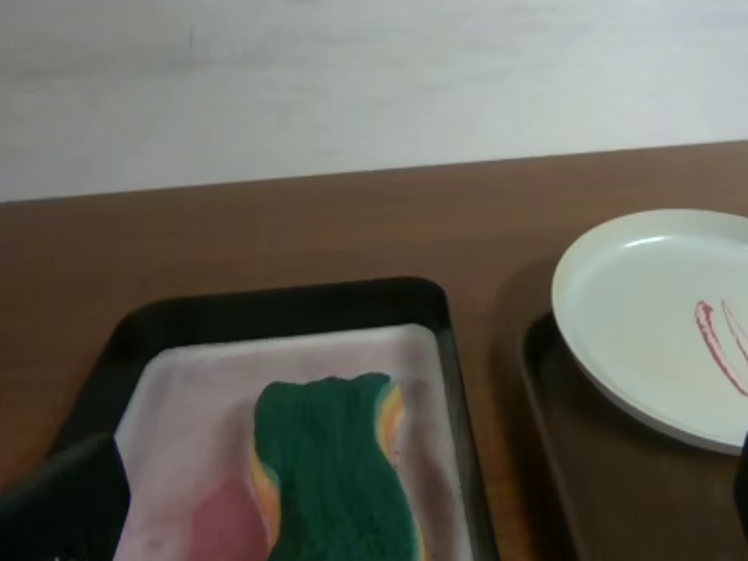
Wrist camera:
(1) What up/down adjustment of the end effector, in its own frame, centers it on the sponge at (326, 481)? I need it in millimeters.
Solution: down: 130 millimeters
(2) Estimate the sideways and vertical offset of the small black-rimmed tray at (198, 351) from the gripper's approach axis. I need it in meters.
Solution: left: 0.144 meters, down: 0.151 meters
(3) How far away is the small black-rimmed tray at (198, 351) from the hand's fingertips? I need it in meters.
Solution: 0.316 meters
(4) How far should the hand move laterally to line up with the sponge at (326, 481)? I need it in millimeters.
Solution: left: 45 millimeters
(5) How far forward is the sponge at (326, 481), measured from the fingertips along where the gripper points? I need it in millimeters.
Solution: 117 millimeters
